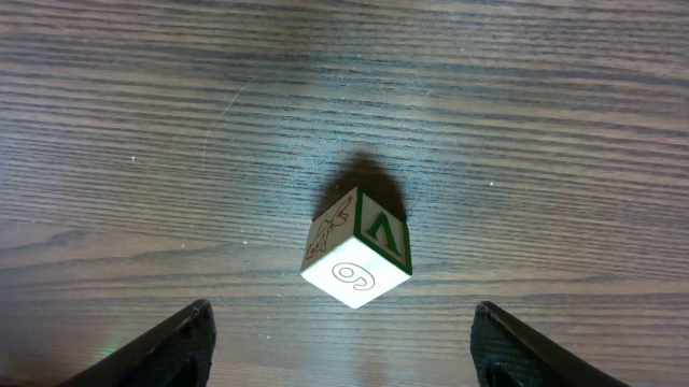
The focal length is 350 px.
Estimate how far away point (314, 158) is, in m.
0.134
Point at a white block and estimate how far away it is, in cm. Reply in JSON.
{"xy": [357, 254], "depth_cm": 12.0}
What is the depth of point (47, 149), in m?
0.142
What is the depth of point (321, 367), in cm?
23.5
